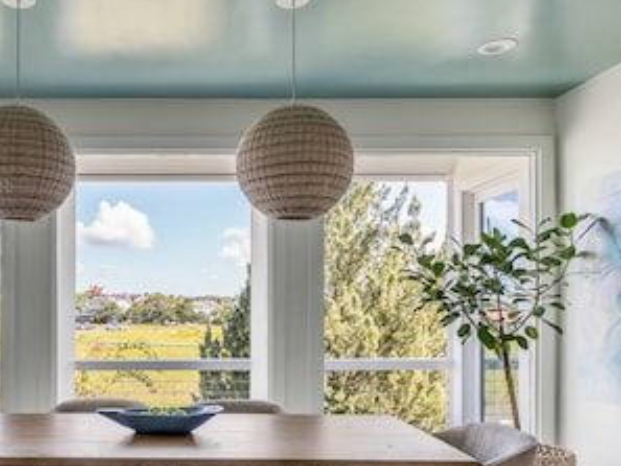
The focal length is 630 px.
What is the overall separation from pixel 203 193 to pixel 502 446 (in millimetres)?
2558

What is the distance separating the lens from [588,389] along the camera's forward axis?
156 inches

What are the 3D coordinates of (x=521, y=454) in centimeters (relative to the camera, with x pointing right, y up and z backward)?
(73, -80, -242)

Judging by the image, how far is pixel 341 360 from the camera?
14.4ft

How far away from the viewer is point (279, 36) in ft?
10.4

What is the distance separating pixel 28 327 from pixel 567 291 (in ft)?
10.7

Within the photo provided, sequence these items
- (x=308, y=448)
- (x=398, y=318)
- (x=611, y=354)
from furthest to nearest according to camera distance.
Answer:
1. (x=398, y=318)
2. (x=611, y=354)
3. (x=308, y=448)

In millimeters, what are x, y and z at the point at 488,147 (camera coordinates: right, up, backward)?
(1045, 504, -4362)

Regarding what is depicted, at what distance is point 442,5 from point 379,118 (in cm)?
125

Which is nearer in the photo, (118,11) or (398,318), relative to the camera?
(118,11)

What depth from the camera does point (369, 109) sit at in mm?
4245

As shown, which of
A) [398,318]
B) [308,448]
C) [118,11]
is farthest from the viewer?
[398,318]

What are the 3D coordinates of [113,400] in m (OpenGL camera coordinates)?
(-1.01, -0.86, -3.08)

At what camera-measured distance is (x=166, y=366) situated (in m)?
4.15

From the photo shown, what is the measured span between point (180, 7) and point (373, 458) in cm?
200

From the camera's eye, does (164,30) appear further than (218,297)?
No

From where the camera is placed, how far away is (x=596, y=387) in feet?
12.7

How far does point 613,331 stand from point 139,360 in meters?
2.75

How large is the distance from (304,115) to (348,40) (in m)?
1.01

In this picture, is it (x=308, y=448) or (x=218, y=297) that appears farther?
(x=218, y=297)

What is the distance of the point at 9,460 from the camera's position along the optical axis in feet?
6.36

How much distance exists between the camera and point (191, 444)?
2.29 meters

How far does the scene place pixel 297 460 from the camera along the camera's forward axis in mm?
2132
